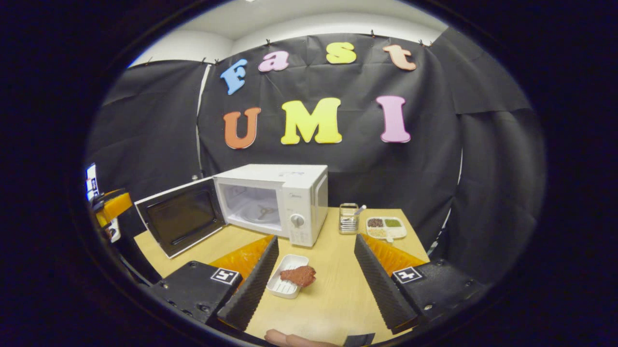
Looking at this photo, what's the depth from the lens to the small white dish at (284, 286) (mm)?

Approximately 275mm.

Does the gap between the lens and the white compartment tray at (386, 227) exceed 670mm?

No.

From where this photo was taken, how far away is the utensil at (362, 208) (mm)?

Approximately 488mm.

